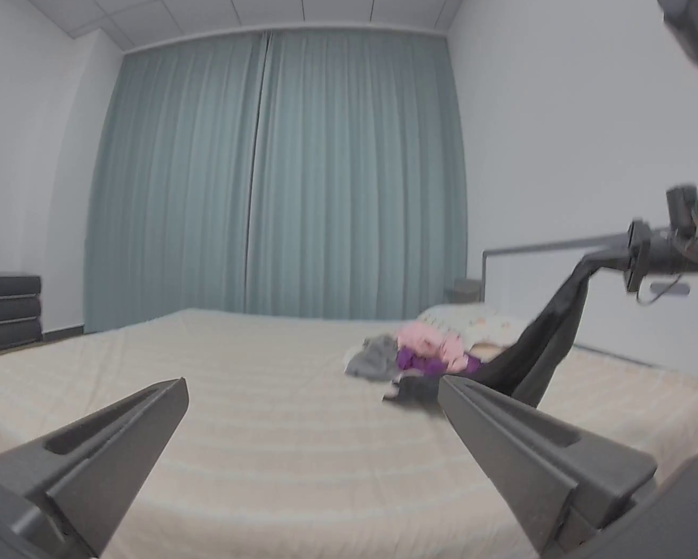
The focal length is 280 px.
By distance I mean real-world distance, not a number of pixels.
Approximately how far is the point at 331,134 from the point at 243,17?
144.1cm

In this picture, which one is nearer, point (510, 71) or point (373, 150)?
point (510, 71)

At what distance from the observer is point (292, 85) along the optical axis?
192.4 cm

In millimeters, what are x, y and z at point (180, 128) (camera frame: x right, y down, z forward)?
(-1417, -1268, 1869)

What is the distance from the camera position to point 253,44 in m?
1.870

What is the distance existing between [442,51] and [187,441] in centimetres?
310.2

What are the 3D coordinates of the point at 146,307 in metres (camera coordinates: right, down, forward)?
(-1.649, 0.267, 1.921)

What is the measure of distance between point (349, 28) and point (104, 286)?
3.236 metres

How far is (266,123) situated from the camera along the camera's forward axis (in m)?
1.924

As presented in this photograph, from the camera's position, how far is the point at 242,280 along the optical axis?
1.972 metres

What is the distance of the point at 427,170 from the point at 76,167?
3.043m

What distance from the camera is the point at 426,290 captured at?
2.110m

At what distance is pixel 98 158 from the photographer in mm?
1806

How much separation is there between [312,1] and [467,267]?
2.544m

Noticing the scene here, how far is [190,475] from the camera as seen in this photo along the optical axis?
340 mm

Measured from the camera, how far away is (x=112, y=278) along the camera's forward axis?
1.883m

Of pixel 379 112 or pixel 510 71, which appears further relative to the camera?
pixel 379 112

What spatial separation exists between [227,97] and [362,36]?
135.5cm

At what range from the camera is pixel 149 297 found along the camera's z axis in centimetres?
191.9

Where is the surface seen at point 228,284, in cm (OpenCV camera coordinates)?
(-90.6, 4.8, 196.5)

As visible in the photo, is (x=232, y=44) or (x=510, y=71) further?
(x=232, y=44)

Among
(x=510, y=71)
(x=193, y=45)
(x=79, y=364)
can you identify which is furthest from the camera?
(x=193, y=45)

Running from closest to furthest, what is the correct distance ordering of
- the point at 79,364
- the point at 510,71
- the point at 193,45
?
the point at 79,364 → the point at 510,71 → the point at 193,45
